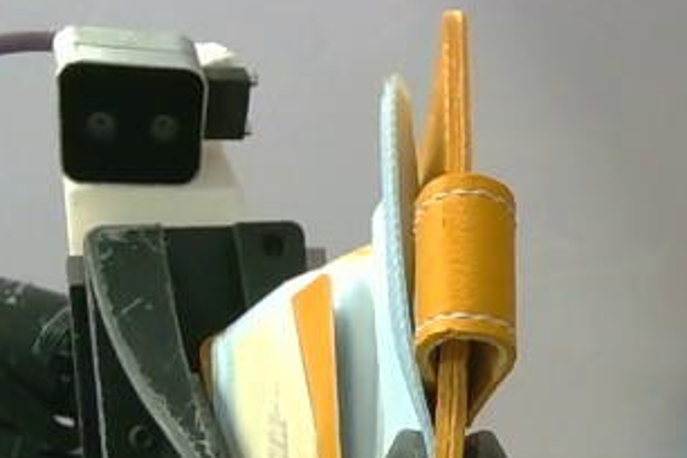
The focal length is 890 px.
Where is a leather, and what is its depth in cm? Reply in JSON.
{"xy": [465, 295], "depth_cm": 11.0}
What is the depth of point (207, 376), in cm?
23.9
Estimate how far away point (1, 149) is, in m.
0.58
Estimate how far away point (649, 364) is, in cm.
74.5
